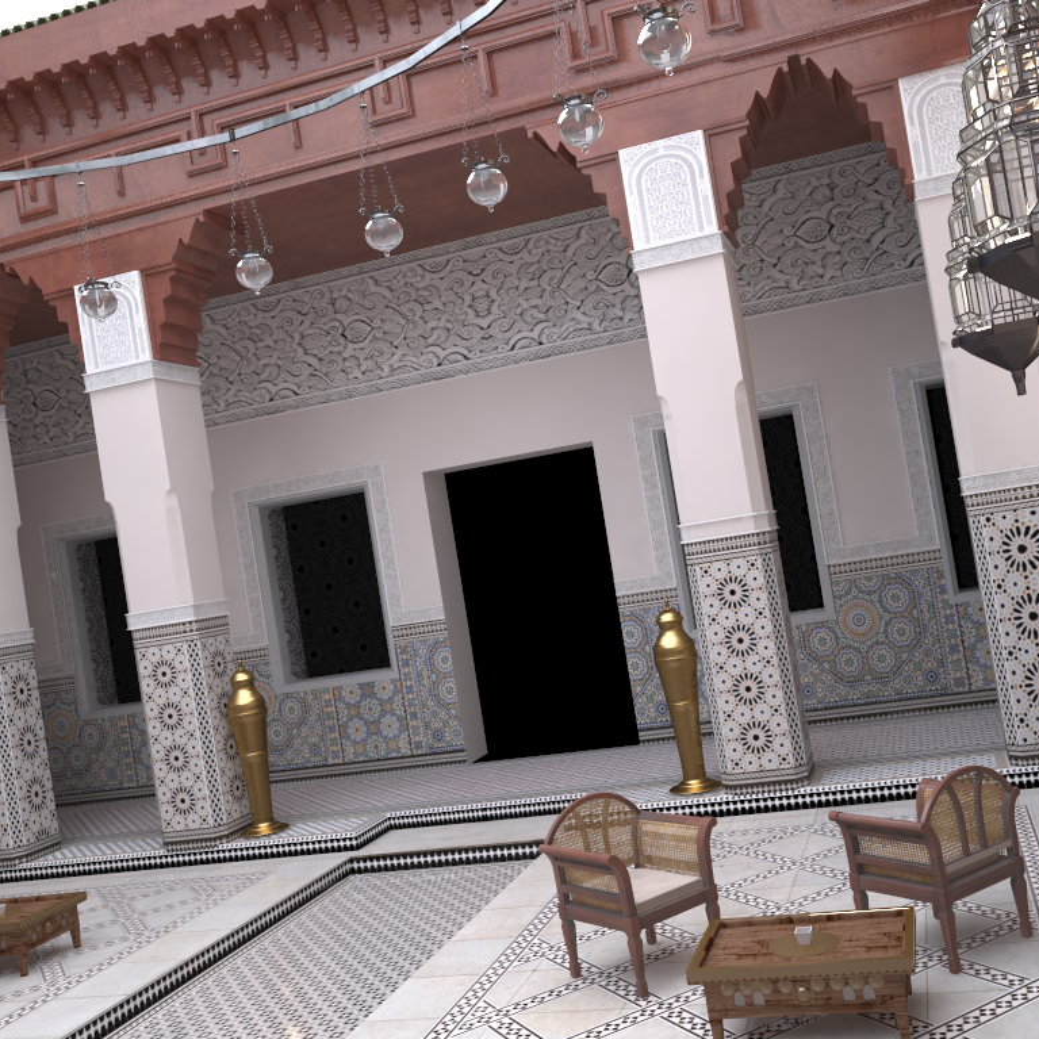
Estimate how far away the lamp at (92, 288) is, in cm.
270.1
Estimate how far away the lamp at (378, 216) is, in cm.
251.0
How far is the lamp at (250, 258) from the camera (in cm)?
265.0
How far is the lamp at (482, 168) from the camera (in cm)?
230.8
